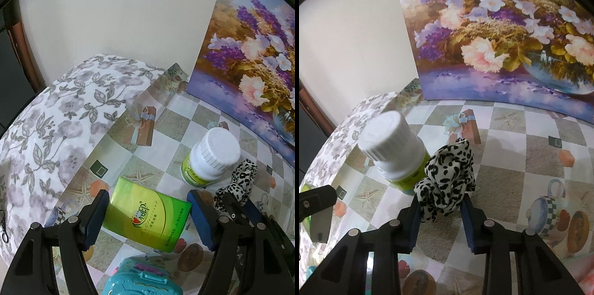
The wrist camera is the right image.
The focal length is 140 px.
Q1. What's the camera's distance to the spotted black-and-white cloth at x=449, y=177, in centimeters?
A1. approx. 10.3 cm

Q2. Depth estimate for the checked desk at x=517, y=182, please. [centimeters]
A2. approx. 15.3 cm

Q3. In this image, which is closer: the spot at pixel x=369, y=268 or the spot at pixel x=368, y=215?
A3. the spot at pixel x=369, y=268

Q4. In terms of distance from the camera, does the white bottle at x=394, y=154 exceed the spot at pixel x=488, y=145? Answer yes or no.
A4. no

